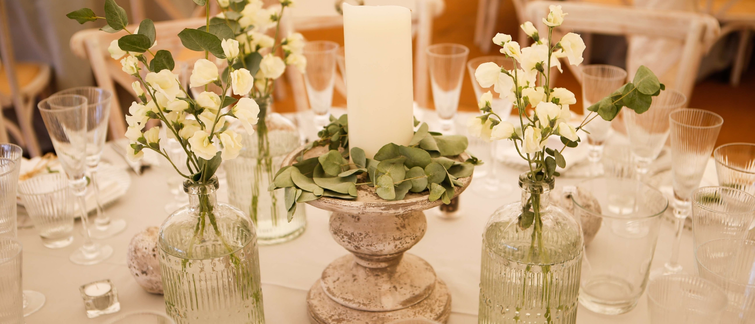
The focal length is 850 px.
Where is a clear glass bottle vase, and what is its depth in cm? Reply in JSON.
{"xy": [262, 174], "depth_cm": 108.4}
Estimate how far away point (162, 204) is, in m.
1.20
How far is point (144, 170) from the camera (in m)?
1.29
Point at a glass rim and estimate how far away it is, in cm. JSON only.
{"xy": [623, 217], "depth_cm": 90.4}
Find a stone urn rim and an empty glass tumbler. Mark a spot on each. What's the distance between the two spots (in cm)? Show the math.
Stone urn rim: at (379, 202), depth ≈ 82.8 cm
Empty glass tumbler: at (617, 241), depth ≈ 95.5 cm
Offset in the image plane ≈ 27.1 cm
Depth offset = 95.5 - 82.8 = 12.7 cm
Distance = sqrt(offset in the image plane^2 + depth offset^2) = sqrt(27.1^2 + 12.7^2) = 29.9 cm
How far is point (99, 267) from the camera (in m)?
1.06
